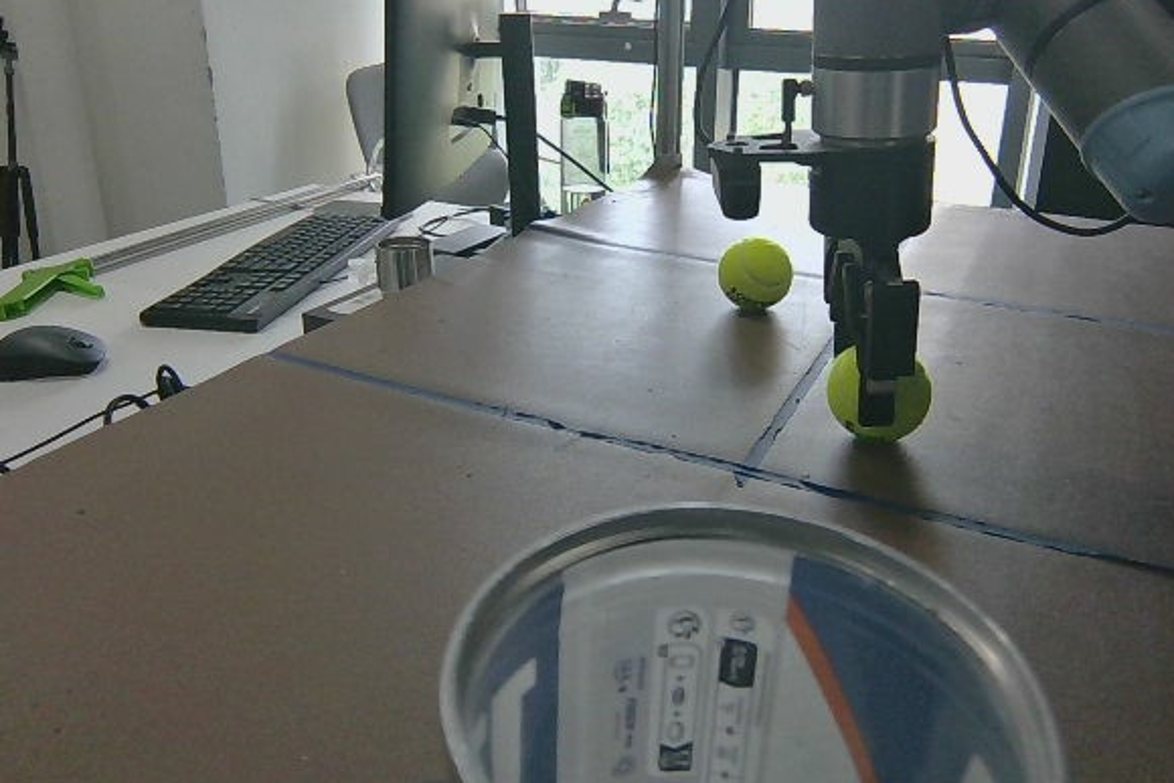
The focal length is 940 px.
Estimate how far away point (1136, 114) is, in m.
0.472
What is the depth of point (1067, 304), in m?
0.901
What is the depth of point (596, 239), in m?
1.069
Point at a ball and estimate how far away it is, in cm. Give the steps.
Location: (753, 266)
Opposite edges: (725, 293), (785, 253)
Size in the image = √((785 - 725)² + (293 - 253)²) = 72 px
True size ≈ 6.5 cm
Depth = focal length × true size / size in the image = 940 × 6.5 / 72 = 84.9 cm
